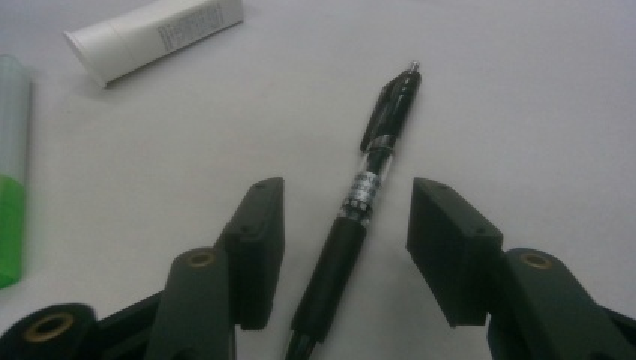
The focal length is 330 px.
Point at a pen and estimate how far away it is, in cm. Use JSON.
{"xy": [317, 309], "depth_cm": 9.5}
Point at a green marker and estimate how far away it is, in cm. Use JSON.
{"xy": [17, 161], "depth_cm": 12.9}
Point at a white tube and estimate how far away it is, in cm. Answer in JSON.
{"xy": [116, 45], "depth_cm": 15.2}
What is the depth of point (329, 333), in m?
0.10
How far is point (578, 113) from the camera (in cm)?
15.2
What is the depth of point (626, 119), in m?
0.15
